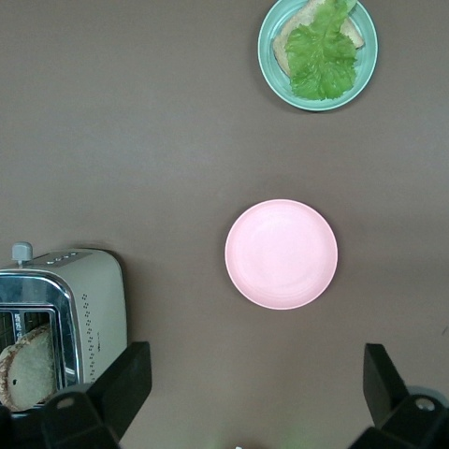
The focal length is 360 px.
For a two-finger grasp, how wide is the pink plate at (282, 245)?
approximately 20.0 centimetres
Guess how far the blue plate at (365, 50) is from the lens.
approximately 61.2 centimetres
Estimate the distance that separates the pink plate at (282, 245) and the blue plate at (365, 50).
approximately 36.5 centimetres
